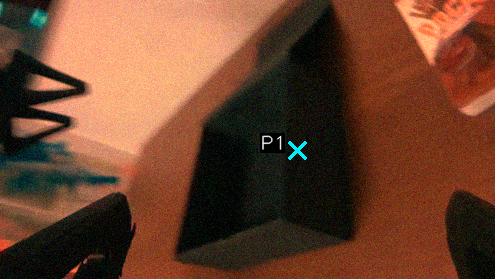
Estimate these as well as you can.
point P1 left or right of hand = Right
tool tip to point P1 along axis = 16.9 cm
